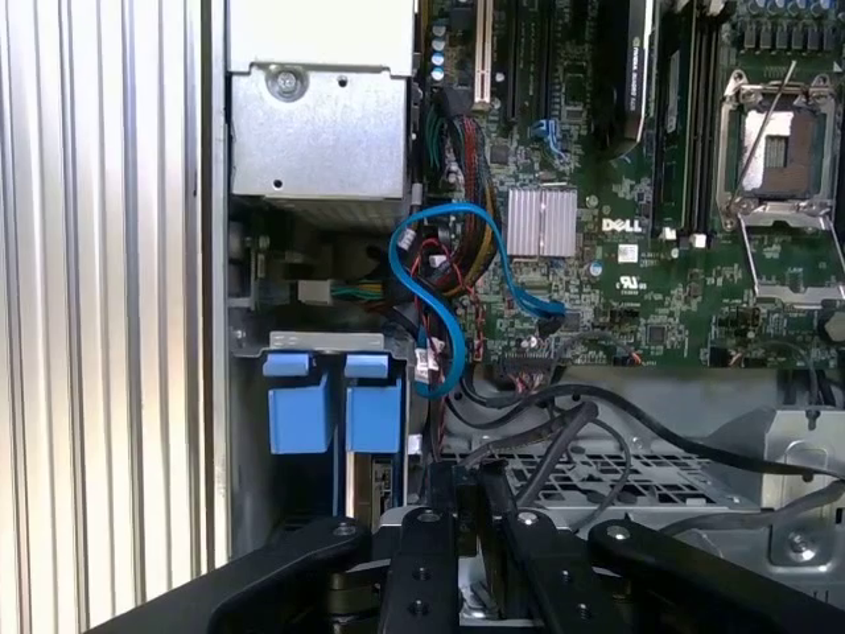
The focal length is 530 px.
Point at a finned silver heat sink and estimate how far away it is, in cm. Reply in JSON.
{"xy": [541, 221], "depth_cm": 32.8}
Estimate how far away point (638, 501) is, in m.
0.28
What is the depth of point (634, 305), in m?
0.34
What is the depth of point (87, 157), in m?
0.34
